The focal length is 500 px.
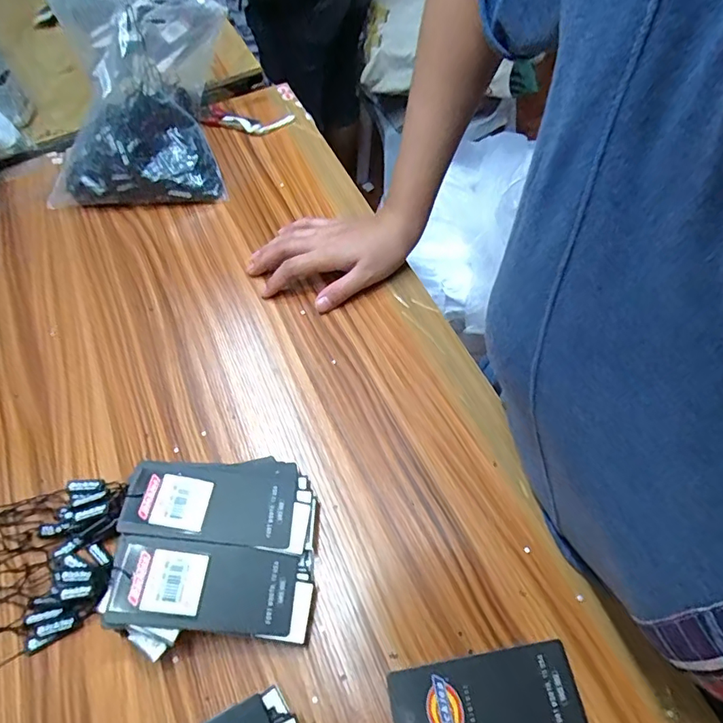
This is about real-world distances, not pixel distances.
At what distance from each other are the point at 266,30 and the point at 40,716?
3.767ft

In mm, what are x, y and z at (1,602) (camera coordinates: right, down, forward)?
(-247, 165, 343)

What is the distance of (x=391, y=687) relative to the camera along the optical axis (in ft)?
0.994

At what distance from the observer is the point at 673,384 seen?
0.192 m

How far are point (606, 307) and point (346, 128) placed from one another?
1.518 m

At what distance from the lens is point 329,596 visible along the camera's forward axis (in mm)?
335

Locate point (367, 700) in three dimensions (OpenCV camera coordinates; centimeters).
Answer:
(0.4, 20.5, 30.2)

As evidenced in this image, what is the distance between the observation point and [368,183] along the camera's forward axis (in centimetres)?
187.4

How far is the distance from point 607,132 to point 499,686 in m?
0.302

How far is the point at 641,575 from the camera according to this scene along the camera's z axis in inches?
8.37

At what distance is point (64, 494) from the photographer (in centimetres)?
37.7

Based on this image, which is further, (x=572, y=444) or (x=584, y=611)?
(x=584, y=611)

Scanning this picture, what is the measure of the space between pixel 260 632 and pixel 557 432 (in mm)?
214

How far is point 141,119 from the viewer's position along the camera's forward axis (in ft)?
1.660

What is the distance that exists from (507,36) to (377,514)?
0.319 m

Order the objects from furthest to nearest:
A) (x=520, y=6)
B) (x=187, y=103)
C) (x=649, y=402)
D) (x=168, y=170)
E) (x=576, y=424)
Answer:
(x=187, y=103) → (x=168, y=170) → (x=520, y=6) → (x=576, y=424) → (x=649, y=402)

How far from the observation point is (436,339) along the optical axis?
43.6 centimetres

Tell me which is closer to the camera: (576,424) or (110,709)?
(576,424)

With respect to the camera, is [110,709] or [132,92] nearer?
[110,709]

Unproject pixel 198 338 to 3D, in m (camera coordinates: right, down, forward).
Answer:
(-0.145, -0.021, 0.447)

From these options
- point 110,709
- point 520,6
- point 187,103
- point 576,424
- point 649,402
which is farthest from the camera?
point 187,103

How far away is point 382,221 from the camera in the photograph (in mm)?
456

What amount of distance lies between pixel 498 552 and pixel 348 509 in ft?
0.357
